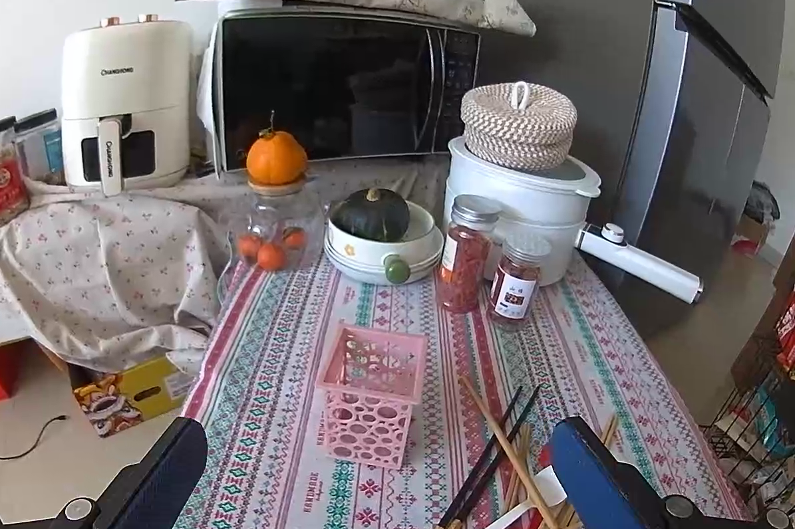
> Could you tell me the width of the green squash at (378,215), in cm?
about 11.0 cm
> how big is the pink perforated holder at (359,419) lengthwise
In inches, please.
about 4.7 in
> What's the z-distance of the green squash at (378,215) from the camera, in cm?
about 55.0 cm
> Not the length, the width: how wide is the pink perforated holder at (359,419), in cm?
about 7.3 cm
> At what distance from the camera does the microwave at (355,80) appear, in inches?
about 23.5 in
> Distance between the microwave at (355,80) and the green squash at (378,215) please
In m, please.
about 0.251 m
